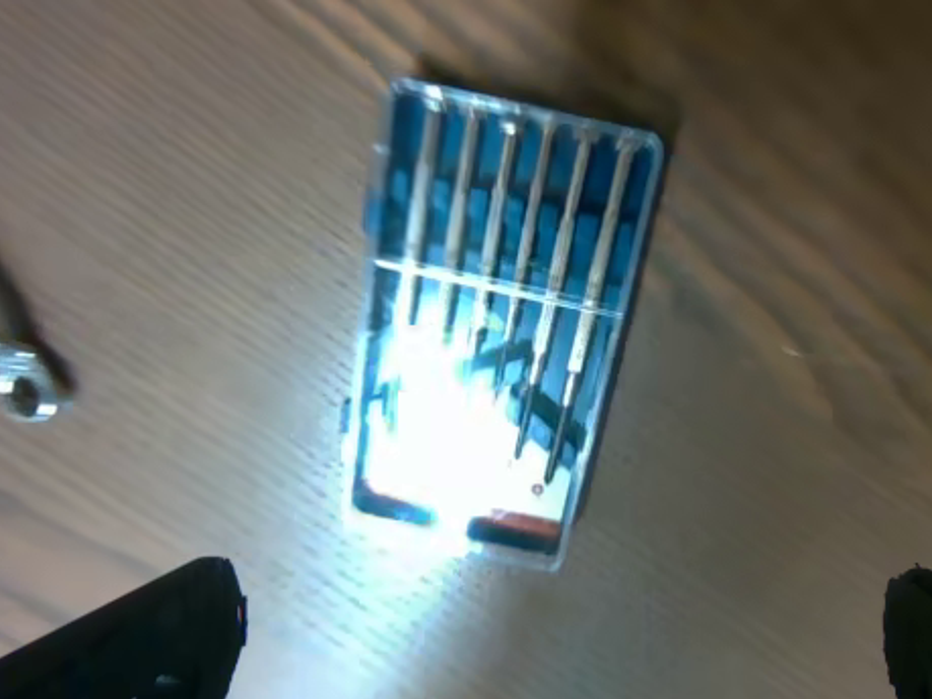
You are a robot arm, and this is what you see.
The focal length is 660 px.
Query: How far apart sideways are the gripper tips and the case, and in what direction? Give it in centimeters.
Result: Just about 1.8 centimeters left.
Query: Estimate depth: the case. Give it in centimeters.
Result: Close to 18.8 centimeters.
